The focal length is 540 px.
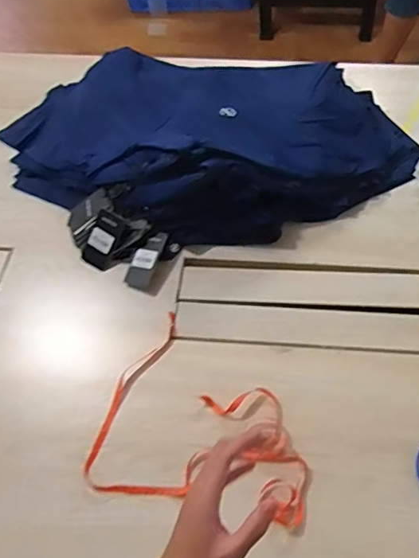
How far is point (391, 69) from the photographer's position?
1084mm

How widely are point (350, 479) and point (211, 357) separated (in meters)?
0.258

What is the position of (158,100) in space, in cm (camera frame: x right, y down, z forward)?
(-9.4, -33.4, 98.0)

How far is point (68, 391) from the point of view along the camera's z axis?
0.840m

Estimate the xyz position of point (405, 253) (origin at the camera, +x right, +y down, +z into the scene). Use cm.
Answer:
(33.5, -4.5, 88.2)

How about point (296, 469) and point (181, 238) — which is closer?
point (296, 469)

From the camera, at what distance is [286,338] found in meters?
0.839

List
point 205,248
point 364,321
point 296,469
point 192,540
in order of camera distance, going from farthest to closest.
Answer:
point 205,248 > point 364,321 > point 296,469 > point 192,540

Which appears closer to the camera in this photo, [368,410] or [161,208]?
[368,410]

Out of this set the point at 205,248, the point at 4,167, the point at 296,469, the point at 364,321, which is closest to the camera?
the point at 296,469

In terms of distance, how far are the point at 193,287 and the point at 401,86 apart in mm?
627

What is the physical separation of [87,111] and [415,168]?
2.063ft

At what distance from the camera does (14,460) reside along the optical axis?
0.799 m

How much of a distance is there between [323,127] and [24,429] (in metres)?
0.681

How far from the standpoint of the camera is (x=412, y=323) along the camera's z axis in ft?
2.688

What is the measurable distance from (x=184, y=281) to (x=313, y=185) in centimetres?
26.9

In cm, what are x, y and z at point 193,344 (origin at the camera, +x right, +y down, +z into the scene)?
(-2.2, 9.7, 84.9)

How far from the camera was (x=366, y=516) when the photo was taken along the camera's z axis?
2.308ft

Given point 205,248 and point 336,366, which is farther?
point 205,248

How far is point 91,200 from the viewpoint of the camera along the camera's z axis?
942 millimetres

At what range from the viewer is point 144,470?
0.766 m

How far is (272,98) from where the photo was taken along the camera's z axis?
0.989 meters

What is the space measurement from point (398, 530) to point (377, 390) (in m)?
0.178
